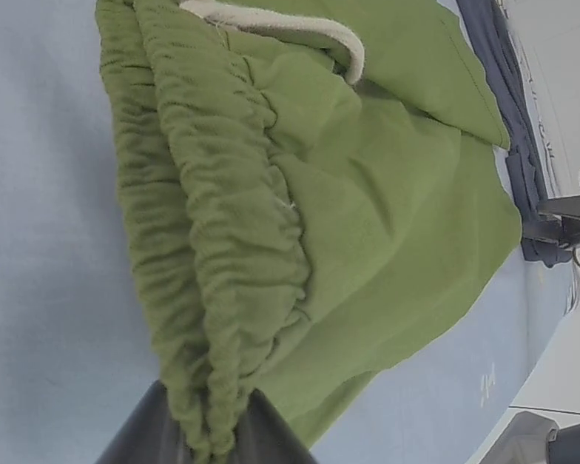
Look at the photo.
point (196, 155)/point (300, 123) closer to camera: Point (196, 155).
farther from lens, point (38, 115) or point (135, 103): Point (38, 115).
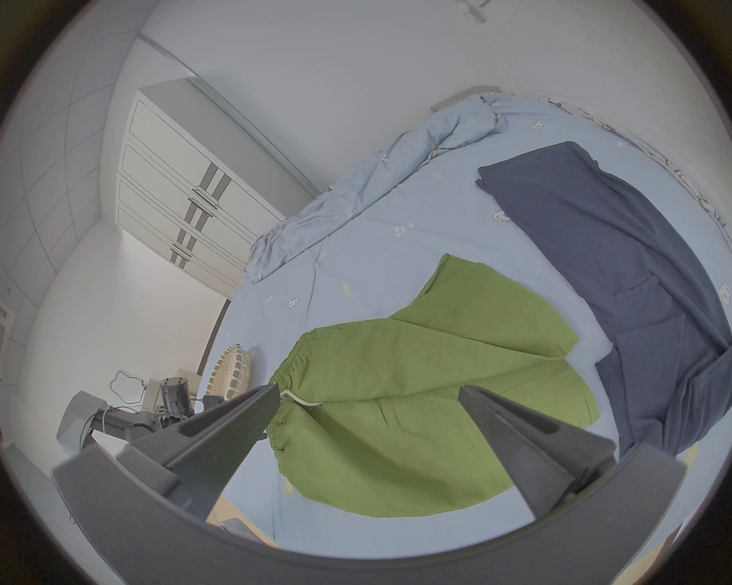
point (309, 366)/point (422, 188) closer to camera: Point (309, 366).
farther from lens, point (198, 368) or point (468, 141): Point (198, 368).
